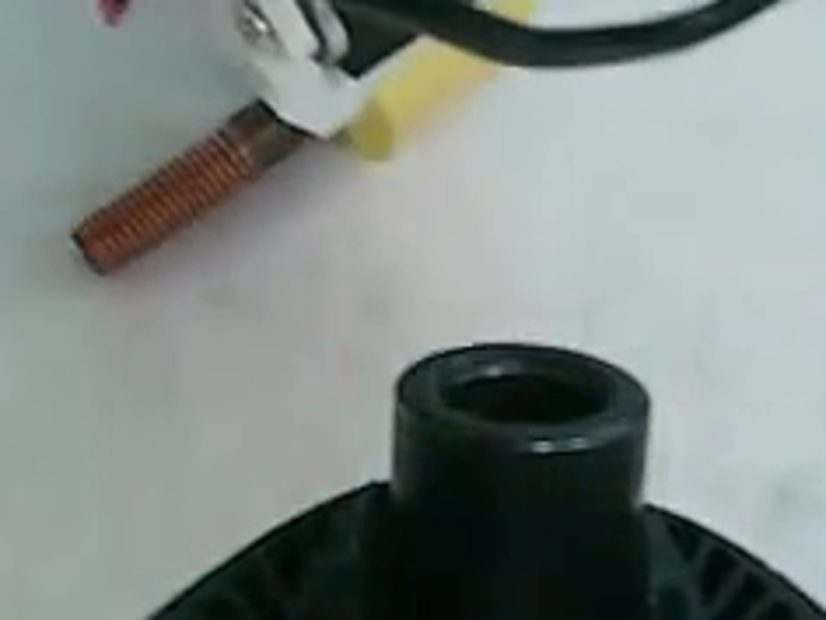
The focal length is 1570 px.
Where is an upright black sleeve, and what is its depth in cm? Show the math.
Position in the image: (519, 611)
Endpoints: (376, 605), (649, 605)
Span in pixels = 649 − 376 = 273 px
Actual span ≈ 2.2 cm
Distance = focal length × actual span ÷ span in pixels = 1570 × 2.2 ÷ 273 = 12.7 cm
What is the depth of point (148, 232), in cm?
23.4
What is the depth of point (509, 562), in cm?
12.0
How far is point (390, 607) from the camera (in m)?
0.127
